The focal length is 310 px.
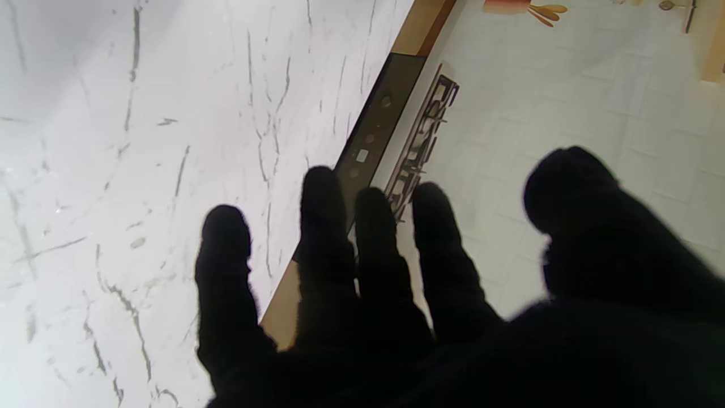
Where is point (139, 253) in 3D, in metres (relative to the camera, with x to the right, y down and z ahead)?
(-0.154, 0.035, 0.221)

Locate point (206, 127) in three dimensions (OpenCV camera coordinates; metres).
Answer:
(-0.116, -0.061, 0.243)

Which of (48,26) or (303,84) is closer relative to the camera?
(48,26)

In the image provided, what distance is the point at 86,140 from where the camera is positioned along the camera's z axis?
0.164 metres

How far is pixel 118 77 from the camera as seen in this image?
0.168 m

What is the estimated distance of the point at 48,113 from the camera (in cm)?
14.3

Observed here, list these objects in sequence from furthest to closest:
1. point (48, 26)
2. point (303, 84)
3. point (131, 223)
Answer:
point (303, 84), point (131, 223), point (48, 26)

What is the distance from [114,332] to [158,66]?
18.8 cm

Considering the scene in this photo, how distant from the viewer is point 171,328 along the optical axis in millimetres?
283

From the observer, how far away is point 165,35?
0.610ft

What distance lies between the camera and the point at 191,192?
25.1cm

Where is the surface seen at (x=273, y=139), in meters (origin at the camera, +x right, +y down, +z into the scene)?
(-0.088, -0.073, 0.340)

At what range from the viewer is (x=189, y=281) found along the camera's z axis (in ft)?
0.938

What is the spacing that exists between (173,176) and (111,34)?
3.86 inches

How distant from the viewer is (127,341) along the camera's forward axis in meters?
0.237

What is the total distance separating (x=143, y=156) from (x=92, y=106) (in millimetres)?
43

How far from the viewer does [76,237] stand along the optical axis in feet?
0.574

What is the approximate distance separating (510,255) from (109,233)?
57.8 centimetres

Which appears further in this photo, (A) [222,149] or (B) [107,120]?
(A) [222,149]

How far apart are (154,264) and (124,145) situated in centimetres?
9.9

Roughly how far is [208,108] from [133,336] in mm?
188

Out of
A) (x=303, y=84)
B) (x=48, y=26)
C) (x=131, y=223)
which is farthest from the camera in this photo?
(x=303, y=84)
